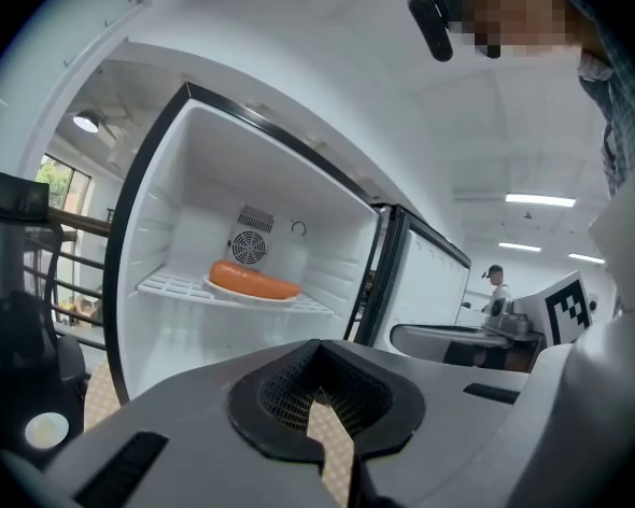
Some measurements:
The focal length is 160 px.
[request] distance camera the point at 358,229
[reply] 0.358m
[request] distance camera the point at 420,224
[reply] 0.323m
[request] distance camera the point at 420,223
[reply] 0.323m
